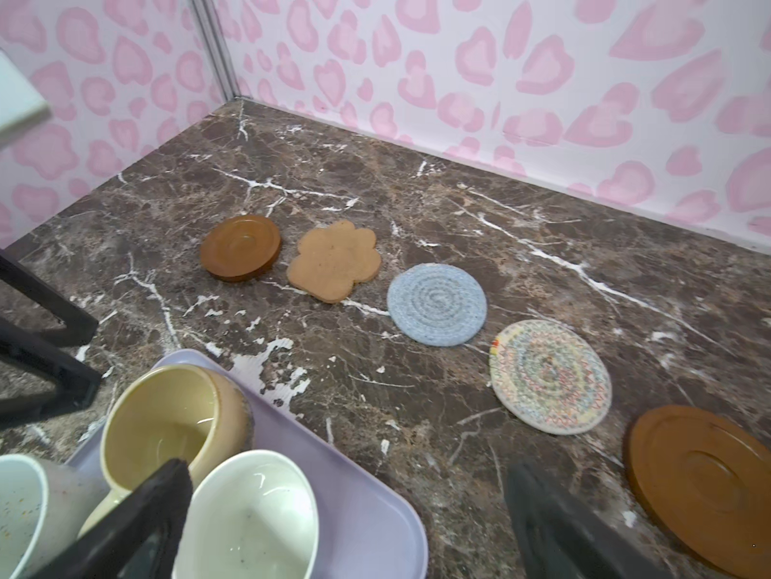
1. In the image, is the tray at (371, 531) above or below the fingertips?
below
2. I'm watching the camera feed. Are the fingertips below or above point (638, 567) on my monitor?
above
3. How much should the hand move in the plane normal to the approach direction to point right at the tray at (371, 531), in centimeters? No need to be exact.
right: 2 cm / down: 19 cm
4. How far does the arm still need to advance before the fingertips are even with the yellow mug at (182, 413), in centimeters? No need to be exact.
about 15 cm
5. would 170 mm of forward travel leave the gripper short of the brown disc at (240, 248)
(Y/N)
Y
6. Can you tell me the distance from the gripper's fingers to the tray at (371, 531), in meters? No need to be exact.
about 0.21 m
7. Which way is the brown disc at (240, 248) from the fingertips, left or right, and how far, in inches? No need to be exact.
left: 5 in
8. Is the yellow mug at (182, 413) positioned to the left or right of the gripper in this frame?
left
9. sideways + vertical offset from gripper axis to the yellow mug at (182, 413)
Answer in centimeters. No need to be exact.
left: 14 cm / down: 13 cm
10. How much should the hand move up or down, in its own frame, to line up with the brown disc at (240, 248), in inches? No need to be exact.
down: 3 in
